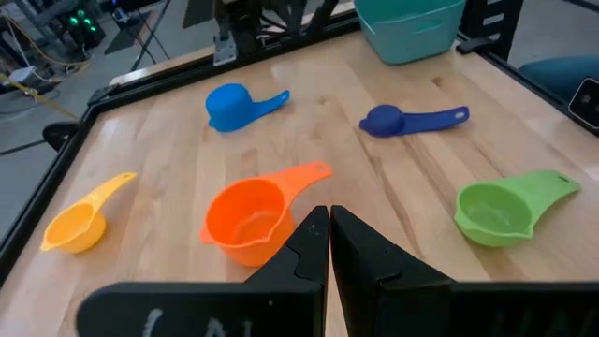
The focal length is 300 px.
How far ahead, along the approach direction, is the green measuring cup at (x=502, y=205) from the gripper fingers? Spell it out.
Fifteen centimetres.

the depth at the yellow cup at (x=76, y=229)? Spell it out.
Thirty-nine centimetres.

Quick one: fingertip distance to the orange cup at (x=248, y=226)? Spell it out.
Twenty-five centimetres.

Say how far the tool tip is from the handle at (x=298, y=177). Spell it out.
Twenty-one centimetres.

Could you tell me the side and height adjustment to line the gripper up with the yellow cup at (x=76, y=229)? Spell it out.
Left: thirty-one centimetres and down: fifteen centimetres.

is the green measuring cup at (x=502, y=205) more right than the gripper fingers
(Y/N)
Y.

